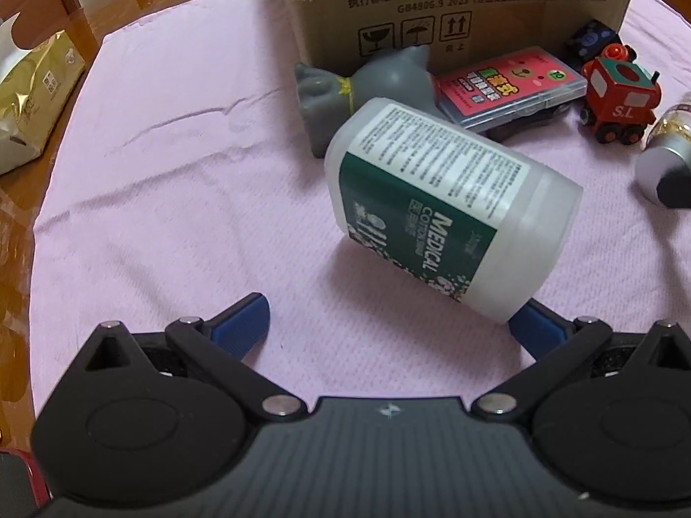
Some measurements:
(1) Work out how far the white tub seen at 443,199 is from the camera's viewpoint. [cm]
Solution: 10.5 cm
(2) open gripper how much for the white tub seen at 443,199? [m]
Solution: 0.054 m
